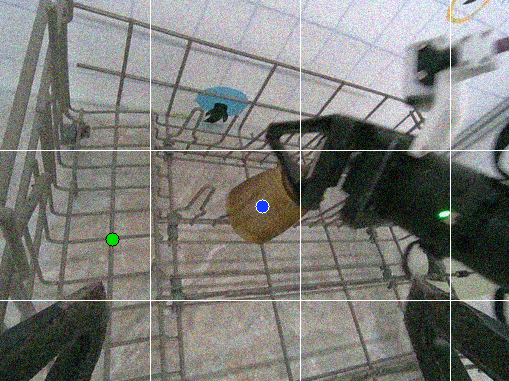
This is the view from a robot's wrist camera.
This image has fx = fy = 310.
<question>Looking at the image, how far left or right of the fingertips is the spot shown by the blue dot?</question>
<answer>right by 0.7 cm</answer>
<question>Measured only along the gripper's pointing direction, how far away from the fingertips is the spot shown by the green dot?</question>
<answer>19.3 cm</answer>
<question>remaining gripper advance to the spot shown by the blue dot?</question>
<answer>19.8 cm</answer>
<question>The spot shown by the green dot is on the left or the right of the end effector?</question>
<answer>left</answer>
